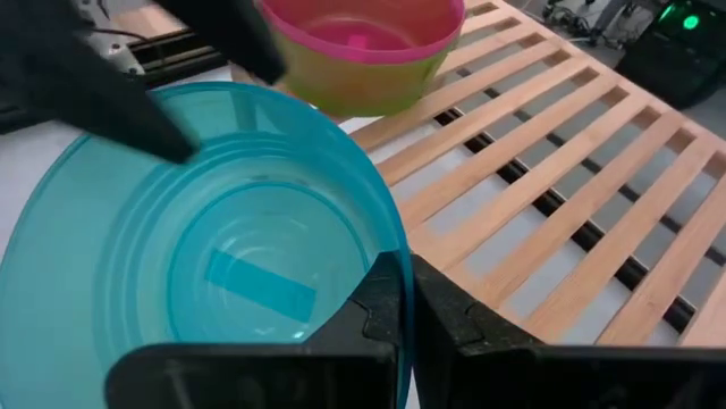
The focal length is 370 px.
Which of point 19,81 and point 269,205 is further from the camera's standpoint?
point 269,205

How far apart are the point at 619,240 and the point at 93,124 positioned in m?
0.236

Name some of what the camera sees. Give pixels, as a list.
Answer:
- lime green bowl (363, 51)

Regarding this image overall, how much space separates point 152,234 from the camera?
0.150 metres

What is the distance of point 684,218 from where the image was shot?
22.5cm

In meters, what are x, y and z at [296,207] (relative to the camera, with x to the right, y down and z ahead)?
(-0.028, 0.000, 0.148)

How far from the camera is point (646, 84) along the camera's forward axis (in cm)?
213.9

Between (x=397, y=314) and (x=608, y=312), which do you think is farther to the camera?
(x=608, y=312)

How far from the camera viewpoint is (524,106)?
263mm

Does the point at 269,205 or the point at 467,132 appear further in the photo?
the point at 467,132

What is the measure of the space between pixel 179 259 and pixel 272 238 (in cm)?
4.0

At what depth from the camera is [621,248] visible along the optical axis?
0.198 metres

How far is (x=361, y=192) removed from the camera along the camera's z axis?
131 millimetres

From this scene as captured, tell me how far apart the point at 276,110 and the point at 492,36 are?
0.248 metres

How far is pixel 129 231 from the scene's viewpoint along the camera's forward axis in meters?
0.148

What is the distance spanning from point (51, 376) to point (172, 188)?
3.02 inches

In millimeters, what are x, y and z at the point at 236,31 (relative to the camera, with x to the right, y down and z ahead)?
(-41, -54, 113)

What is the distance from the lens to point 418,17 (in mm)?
252
